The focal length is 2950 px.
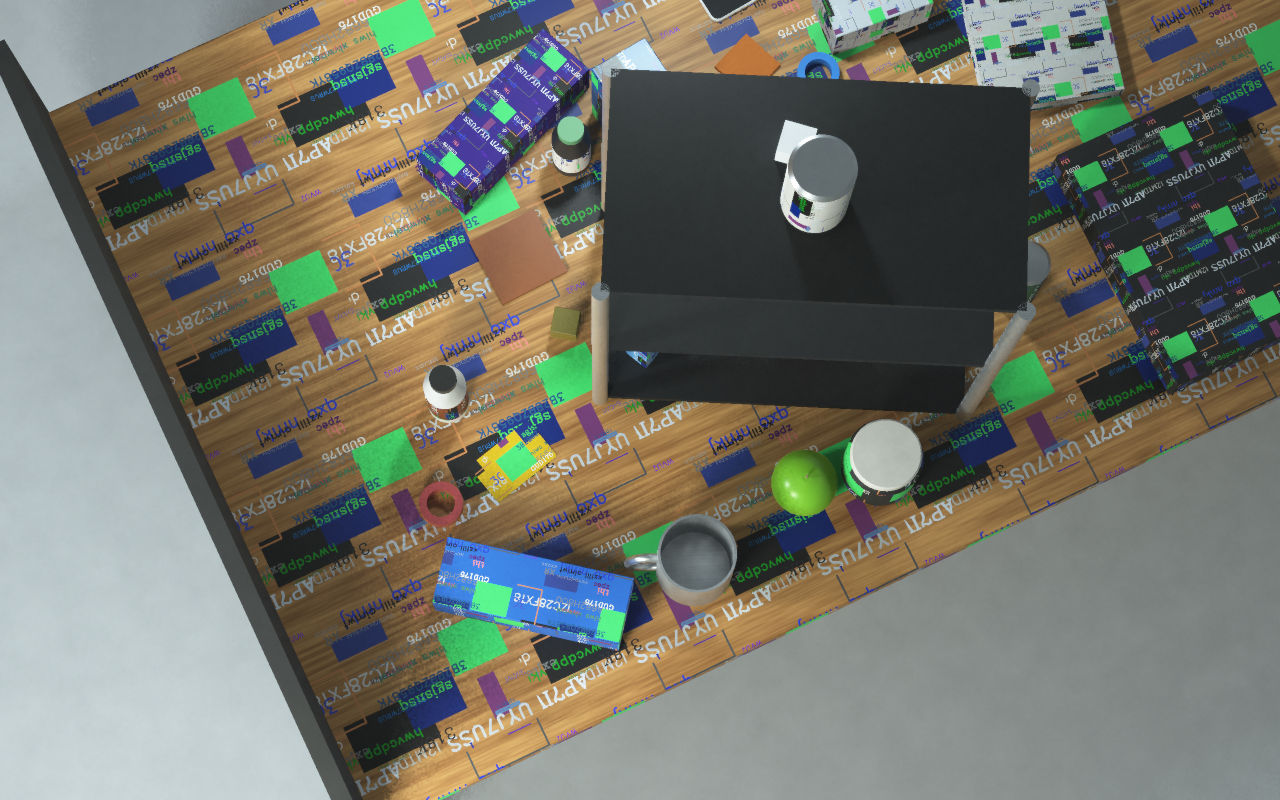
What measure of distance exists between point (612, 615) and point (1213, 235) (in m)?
0.81

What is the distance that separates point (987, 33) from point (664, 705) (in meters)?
1.04

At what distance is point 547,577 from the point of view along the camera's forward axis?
10.678 ft

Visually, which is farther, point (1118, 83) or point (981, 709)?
point (981, 709)

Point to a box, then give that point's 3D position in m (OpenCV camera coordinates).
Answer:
[533,593], at (-0.117, 0.213, 3.251)

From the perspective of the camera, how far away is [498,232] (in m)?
3.40

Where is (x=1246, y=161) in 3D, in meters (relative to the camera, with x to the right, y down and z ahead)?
(0.695, -0.273, 3.380)

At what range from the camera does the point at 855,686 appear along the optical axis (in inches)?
154.94

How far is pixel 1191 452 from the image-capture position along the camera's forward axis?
4006 mm

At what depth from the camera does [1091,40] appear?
11.270ft

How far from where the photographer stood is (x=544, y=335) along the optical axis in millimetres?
3383

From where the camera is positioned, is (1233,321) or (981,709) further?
(981,709)

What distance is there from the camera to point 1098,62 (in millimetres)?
3430

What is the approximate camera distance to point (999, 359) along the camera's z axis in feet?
9.99

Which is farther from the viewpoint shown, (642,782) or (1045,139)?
(642,782)

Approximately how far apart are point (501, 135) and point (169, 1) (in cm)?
94.0

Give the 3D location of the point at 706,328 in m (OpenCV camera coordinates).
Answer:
(0.070, -0.076, 3.119)

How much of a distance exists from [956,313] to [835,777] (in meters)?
0.99
